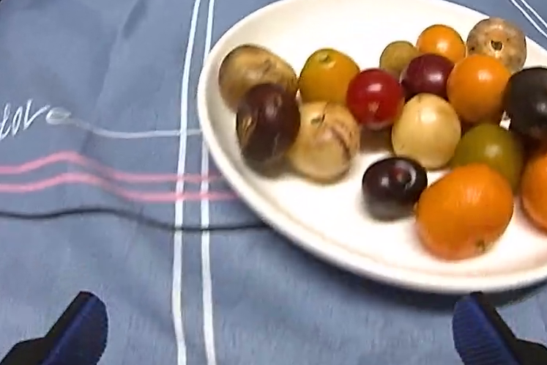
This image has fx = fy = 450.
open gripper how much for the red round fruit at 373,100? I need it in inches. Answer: 1.1 in
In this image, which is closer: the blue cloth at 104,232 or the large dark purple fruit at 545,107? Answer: The large dark purple fruit
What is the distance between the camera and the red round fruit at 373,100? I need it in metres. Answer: 0.216 m
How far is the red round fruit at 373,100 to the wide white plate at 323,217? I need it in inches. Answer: 2.4 in
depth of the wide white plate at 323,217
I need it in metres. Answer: 0.215 m
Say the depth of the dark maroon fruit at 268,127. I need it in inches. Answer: 8.0 in
